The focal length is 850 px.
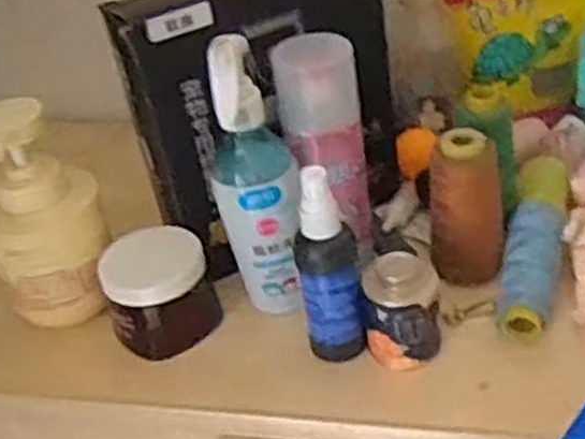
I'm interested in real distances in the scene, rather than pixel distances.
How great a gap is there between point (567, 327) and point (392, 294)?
0.388ft

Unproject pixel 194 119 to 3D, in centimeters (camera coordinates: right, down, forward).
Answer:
(-6.3, -6.4, 55.1)

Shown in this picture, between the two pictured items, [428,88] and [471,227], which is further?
[428,88]

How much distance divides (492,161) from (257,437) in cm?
22.9

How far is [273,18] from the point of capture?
0.552 m

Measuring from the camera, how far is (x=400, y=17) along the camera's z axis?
64.9 cm

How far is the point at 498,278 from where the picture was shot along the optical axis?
559mm

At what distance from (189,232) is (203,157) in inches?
2.07

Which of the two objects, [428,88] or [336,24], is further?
[428,88]

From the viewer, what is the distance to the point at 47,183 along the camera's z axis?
0.560 meters

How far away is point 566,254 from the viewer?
21.80 inches

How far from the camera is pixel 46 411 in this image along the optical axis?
0.559 meters

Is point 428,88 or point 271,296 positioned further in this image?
point 428,88

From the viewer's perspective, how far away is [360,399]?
0.520 m

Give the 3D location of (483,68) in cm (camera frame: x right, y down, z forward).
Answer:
(15.6, -12.4, 68.7)

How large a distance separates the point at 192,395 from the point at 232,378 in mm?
27

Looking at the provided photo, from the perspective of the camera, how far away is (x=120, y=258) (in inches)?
21.87

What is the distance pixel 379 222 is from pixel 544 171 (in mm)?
127

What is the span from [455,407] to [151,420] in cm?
19.0

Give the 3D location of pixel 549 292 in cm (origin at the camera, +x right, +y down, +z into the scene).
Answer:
(16.3, 4.7, 53.4)

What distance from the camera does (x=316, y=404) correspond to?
1.720 ft
